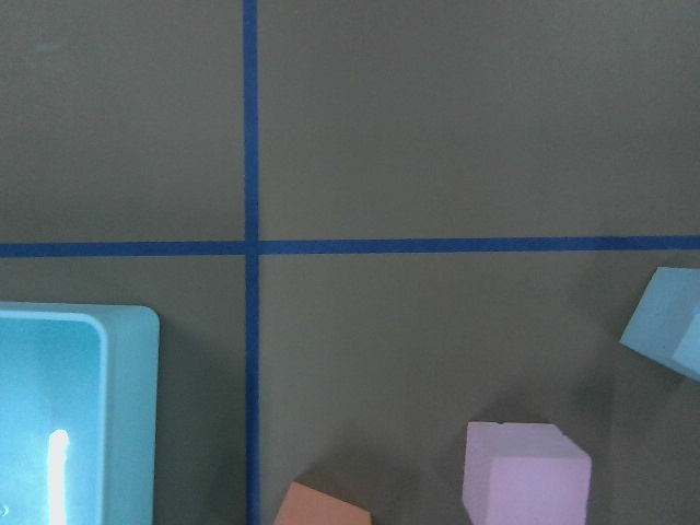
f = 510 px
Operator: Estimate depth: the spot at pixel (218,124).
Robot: around 35.7 centimeters
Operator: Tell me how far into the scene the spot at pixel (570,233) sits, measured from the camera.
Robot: around 36.6 centimeters
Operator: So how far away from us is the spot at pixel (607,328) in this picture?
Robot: around 36.9 centimeters
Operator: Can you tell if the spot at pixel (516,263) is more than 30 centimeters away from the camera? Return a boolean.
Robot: true
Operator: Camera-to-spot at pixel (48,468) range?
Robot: around 35.4 centimeters
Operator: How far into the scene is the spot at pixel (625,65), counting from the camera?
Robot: around 36.1 centimeters
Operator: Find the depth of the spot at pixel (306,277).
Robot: around 36.2 centimeters
